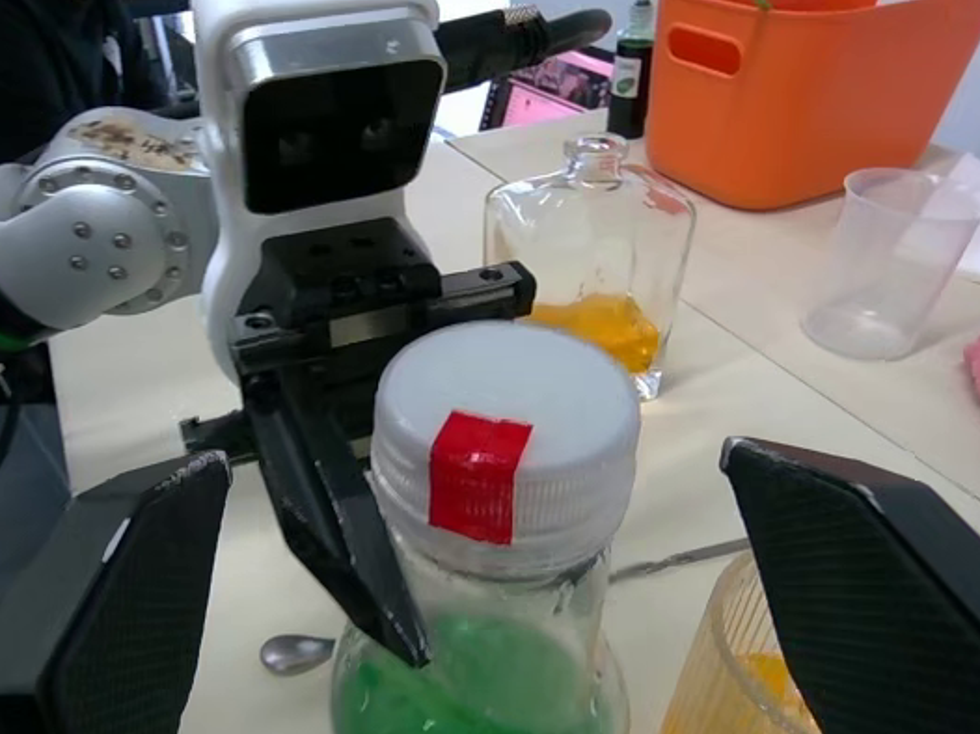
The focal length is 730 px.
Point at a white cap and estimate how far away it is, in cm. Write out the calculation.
Location: (468, 379)
Opposite edges: (374, 435), (634, 460)
Apparent size = √((634 - 374)² + (460 - 435)²) = 261 px
True size ≈ 3.3 cm
Distance from the camera = focal length · true size / apparent size = 730 · 3.3 / 261 = 9.2 cm
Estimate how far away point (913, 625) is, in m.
0.07
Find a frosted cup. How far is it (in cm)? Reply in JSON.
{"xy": [906, 226], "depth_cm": 38.7}
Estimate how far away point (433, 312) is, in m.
0.17
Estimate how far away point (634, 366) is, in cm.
40.1
